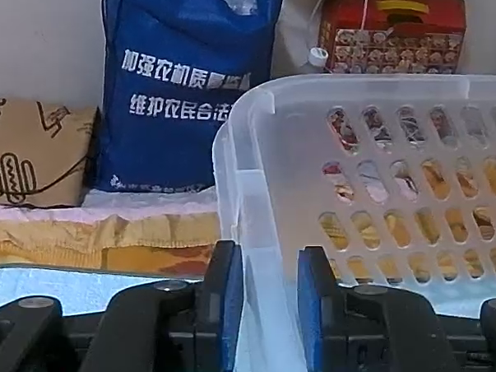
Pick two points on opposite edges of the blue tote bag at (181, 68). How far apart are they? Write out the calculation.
True size ≈ 23.6 cm
Endpoints: (104, 65), (269, 72)
Size in pixels = √((269 − 104)² + (72 − 65)²) = 165 px
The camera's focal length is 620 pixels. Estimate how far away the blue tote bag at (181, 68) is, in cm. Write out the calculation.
Distance = focal length × true size / size in pixels = 620 × 23.6 / 165 = 88.7 cm
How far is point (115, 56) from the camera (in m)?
0.834
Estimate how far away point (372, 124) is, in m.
0.268
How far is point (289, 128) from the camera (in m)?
0.248
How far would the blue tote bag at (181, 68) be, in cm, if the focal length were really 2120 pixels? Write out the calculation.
Distance = focal length × true size / size in pixels = 2120 × 23.6 / 165 = 303.2 cm
